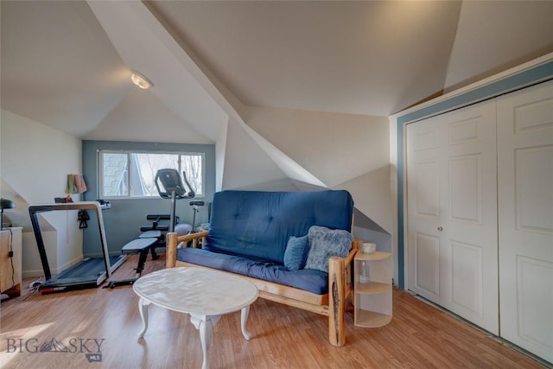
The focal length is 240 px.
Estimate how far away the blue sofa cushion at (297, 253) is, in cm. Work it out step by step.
Opposite edges: (300, 236), (292, 270)
Real span: about 32.1 cm
Span in pixels = sqrt((300 - 292)^2 + (270 - 236)^2) = 35 px
Depth = focal length * real span / span in pixels = 240 * 32.1 / 35 = 220.1 cm
